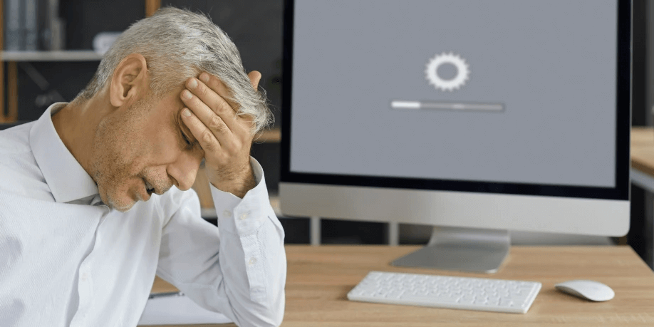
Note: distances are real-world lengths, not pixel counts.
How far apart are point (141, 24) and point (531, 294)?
26.8 inches

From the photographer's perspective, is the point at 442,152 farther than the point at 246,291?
Yes

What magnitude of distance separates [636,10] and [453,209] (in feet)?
11.2

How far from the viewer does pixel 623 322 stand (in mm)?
1042

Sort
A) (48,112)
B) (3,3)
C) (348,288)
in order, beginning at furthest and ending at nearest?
(3,3), (348,288), (48,112)

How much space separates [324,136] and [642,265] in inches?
24.3

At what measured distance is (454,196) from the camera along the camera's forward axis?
1.34 metres

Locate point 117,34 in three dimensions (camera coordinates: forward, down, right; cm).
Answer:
(421, -72, -116)

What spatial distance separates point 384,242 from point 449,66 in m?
2.66

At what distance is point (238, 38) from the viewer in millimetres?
4321

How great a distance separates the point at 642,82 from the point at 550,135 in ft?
10.8

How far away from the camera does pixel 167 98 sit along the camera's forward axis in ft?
2.96

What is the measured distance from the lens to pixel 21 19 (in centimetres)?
399

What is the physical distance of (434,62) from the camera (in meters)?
1.34

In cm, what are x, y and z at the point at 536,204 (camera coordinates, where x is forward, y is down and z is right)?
(129, 7, 35)

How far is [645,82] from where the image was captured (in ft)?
13.9

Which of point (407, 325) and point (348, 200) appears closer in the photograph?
point (407, 325)

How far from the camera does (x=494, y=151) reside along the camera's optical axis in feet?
4.31

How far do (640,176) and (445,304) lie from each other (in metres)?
1.52

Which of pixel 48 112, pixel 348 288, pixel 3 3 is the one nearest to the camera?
pixel 48 112

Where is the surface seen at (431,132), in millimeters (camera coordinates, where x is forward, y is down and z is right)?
(1344, -55, 185)

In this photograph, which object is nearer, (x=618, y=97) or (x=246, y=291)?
(x=246, y=291)

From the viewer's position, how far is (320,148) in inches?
54.7
